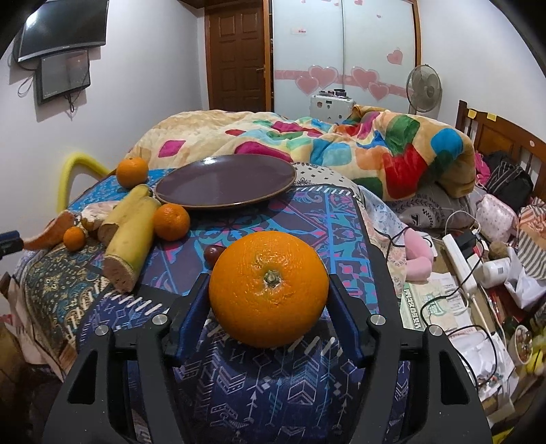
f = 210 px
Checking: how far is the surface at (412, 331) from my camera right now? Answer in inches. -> Around 2.5 inches.
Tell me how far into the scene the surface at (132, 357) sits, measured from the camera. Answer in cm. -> Around 5.8 centimetres.
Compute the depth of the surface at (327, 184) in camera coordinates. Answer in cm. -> Around 27.9 centimetres.
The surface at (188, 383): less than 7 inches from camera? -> Yes.
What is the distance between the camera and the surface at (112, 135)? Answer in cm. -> Around 114.1 centimetres.
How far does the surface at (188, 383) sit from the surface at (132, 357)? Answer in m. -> Around 0.050 metres.
